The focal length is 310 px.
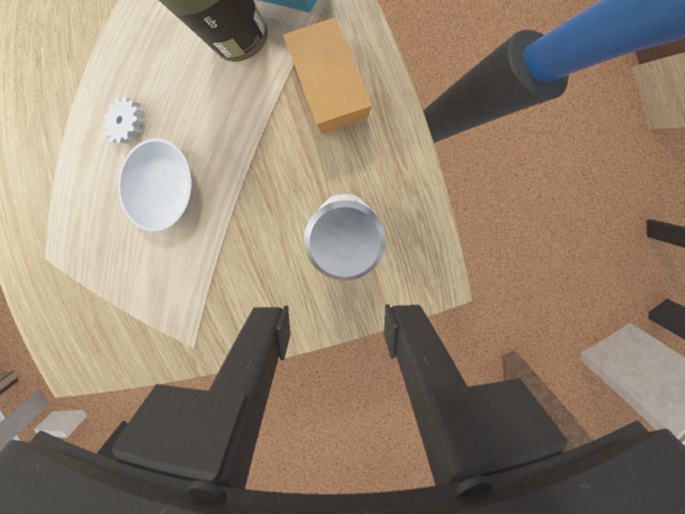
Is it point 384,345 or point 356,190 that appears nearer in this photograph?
point 356,190

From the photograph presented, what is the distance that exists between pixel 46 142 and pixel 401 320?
54.2cm

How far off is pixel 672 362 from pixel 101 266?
2.244 meters

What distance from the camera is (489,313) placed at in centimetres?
135.9

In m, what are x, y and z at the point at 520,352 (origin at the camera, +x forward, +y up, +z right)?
(1.414, -0.502, 0.937)

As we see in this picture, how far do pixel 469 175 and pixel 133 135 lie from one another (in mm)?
1219

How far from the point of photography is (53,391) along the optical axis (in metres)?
0.408

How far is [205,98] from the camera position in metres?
0.294

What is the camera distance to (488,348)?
1.405m

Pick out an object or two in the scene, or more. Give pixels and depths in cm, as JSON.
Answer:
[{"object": "can", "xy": [344, 238], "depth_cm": 19.7}, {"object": "bowl", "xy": [154, 185], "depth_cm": 31.2}, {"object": "gear", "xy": [124, 120], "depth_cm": 27.9}, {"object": "block", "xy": [328, 75], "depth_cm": 24.0}]

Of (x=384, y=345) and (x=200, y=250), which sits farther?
(x=384, y=345)

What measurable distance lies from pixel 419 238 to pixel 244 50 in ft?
0.898

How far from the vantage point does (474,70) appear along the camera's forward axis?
36.2 centimetres

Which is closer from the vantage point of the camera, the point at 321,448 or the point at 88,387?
the point at 88,387

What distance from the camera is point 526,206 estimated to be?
4.061ft

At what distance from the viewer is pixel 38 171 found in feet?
1.011

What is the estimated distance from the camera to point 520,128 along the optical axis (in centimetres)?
115.6

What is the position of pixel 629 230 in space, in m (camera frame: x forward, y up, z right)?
(1.253, 0.149, 1.631)
